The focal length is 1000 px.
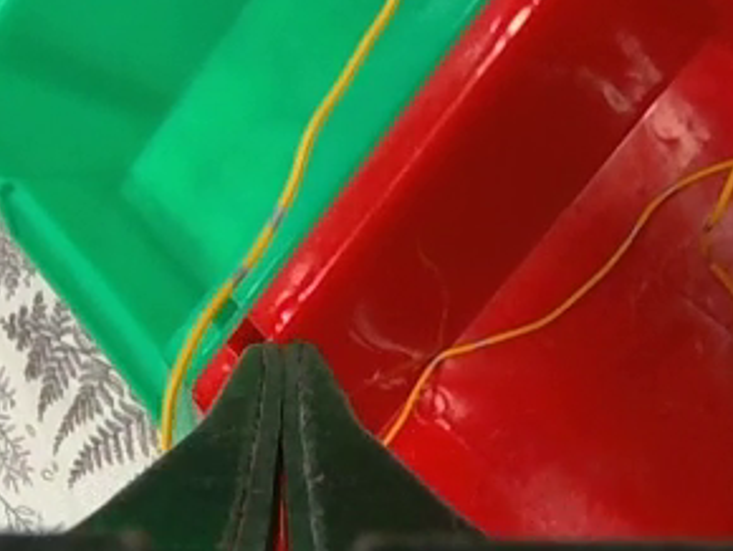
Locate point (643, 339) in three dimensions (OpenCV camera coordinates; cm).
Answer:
(6.4, 1.5, 23.8)

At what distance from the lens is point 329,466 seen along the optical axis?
3.79 inches

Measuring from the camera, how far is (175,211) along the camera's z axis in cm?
30.6

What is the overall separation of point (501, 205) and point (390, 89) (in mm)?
43

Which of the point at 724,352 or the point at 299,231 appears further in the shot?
the point at 724,352

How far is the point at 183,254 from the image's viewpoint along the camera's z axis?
11.89 inches

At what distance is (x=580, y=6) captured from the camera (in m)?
0.184

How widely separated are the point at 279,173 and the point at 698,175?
118mm

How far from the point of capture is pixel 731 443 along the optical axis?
227 mm

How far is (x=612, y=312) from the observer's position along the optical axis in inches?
9.51

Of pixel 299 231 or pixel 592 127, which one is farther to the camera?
pixel 592 127

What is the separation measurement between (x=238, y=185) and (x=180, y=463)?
0.680ft

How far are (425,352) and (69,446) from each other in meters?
0.136

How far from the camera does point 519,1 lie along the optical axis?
17.8 cm

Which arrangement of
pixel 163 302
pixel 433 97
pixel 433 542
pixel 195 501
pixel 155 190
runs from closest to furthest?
pixel 433 542 < pixel 195 501 < pixel 433 97 < pixel 163 302 < pixel 155 190

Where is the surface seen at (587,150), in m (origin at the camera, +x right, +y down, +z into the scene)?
(0.051, -0.029, 0.232)

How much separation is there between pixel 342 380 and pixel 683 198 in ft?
0.297

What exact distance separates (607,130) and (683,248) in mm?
33

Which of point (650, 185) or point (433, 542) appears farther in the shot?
point (650, 185)

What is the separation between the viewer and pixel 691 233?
0.772 feet

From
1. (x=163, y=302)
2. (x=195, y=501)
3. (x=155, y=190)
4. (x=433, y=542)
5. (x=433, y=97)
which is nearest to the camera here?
(x=433, y=542)

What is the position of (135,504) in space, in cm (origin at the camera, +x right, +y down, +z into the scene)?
(-2.0, 2.0, 8.6)

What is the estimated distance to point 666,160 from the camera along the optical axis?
23.9cm
